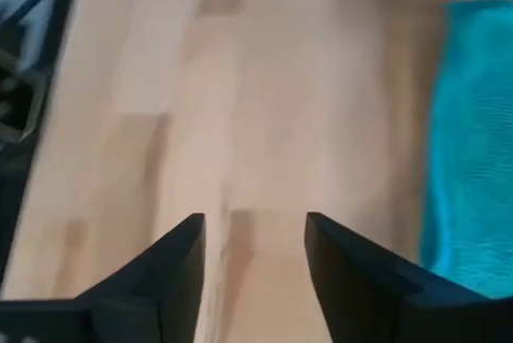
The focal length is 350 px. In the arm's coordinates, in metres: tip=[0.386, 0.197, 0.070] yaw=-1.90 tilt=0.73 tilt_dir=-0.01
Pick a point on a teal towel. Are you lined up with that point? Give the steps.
Teal towel: pixel (493, 232)
Spot straight below the gripper: (283, 251)
Offset right in the picture ≈ 0.097 m
Offset up in the picture ≈ 0.006 m
Picture right, in the arm's axes = (cos(yaw), sin(yaw)) = (cos(-1.90), sin(-1.90)) = (-0.323, -0.946)
Picture up, in the arm's axes = (-sin(yaw), cos(yaw)) = (0.946, -0.323)
Move = offset right × picture right + offset up × picture up = 0.097 × (-0.323, -0.946) + 0.006 × (0.946, -0.323) = (-0.026, -0.094) m
Goal = tip + move = (0.386, 0.197) + (-0.026, -0.094) = (0.360, 0.103) m
Distance to move = √((-0.026)² + (-0.094)²) = 0.098 m
Lined up (within 0.02 m)? 0.098 ≥ 0.02, so no
